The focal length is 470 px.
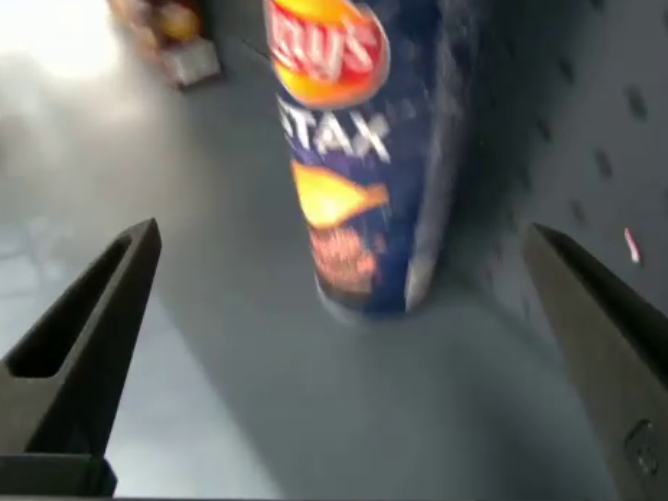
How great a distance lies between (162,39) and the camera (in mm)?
416

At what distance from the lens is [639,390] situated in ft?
0.261

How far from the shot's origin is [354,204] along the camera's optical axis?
21.9cm

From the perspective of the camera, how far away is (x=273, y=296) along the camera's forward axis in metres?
0.310

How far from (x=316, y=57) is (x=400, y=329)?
17.9cm

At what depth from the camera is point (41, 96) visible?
0.462 metres

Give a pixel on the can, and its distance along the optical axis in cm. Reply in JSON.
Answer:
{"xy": [357, 136], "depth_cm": 18.9}

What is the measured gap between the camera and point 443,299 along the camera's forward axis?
301 millimetres

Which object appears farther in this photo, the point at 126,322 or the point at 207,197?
the point at 207,197

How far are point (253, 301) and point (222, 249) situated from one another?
51 millimetres

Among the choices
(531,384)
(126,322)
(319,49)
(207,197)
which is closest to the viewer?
(126,322)

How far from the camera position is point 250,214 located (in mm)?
353

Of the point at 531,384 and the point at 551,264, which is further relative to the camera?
the point at 531,384

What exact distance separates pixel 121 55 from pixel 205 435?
0.428 metres

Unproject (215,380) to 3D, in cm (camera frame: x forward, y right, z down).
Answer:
(27.4, -7.0, 7.7)

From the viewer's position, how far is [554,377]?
0.271m

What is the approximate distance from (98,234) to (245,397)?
0.181m

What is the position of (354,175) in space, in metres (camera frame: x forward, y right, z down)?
(0.206, 0.009, -0.033)
